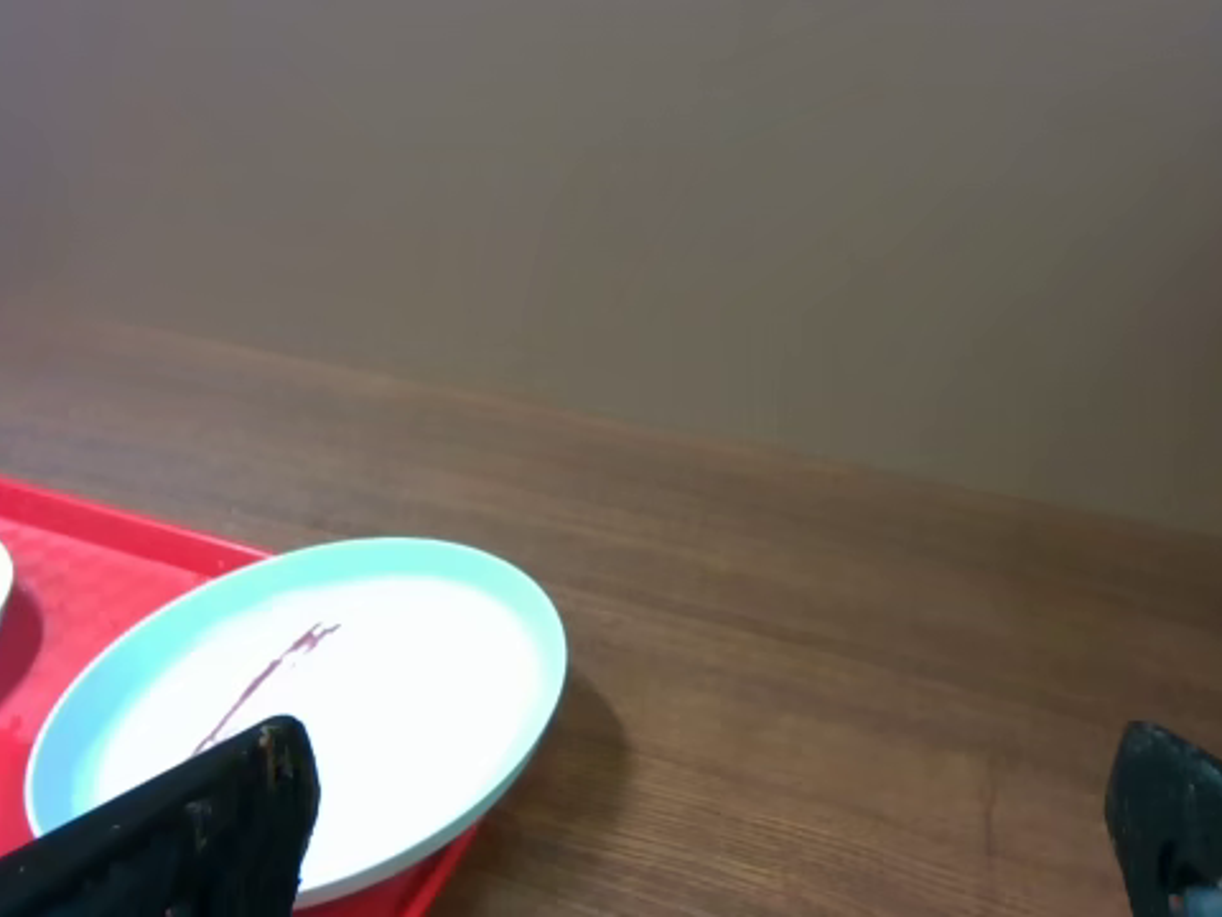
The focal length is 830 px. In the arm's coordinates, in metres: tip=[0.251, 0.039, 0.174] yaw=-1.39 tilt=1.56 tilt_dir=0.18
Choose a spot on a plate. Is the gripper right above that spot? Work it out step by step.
Plate: at (390, 638)
Going straight down, the gripper lands: below the picture
Offset right in the picture ~ -0.122 m
Offset up in the picture ~ 0.223 m
Picture right, in the arm's axes = (cos(yaw), sin(yaw)) = (cos(-1.39), sin(-1.39)) = (0.180, -0.984)
Picture up, in the arm's axes = (-sin(yaw), cos(yaw)) = (0.984, 0.180)
Move = offset right * picture right + offset up * picture up = -0.122 * (0.180, -0.984) + 0.223 * (0.984, 0.180) = (0.197, 0.160) m
Target = tip + move = (0.251, 0.039) + (0.197, 0.160) = (0.448, 0.199) m
Distance to move = sqrt(0.197**2 + 0.160**2) = 0.254 m
Lined up (within 0.02 m)? 0.254 >= 0.02, so no
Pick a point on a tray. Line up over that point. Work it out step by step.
Tray: at (105, 561)
Going straight down, the gripper lands: below the picture
Offset right in the picture ~ -0.281 m
Offset up in the picture ~ 0.271 m
Picture right, in the arm's axes = (cos(yaw), sin(yaw)) = (cos(-1.39), sin(-1.39)) = (0.180, -0.984)
Picture up, in the arm's axes = (-sin(yaw), cos(yaw)) = (0.984, 0.180)
Move = offset right * picture right + offset up * picture up = -0.281 * (0.180, -0.984) + 0.271 * (0.984, 0.180) = (0.216, 0.325) m
Target = tip + move = (0.251, 0.039) + (0.216, 0.325) = (0.467, 0.364) m
Distance to move = sqrt(0.216**2 + 0.325**2) = 0.390 m
Lined up to begin with (within 0.02 m)? 0.390 >= 0.02, so no
